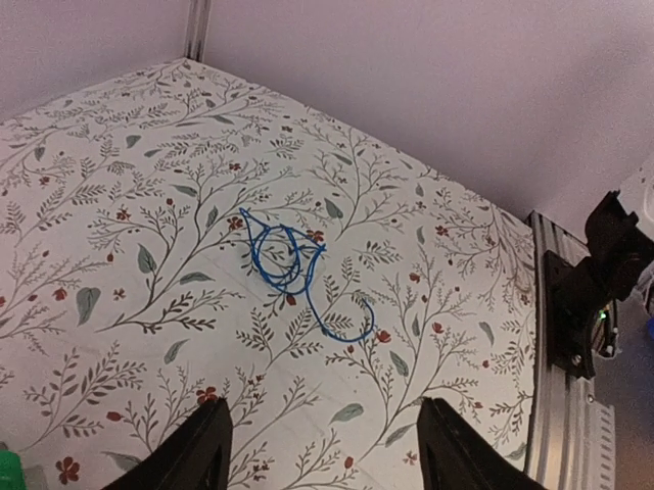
- Verify: TCP axis passes within 0.05 m of the blue coil at pixel <284, 263>. True or false?
= false
- How much approach distance remains between the fingertips and the blue coil at pixel <284, 263>? In m, please.
= 0.196
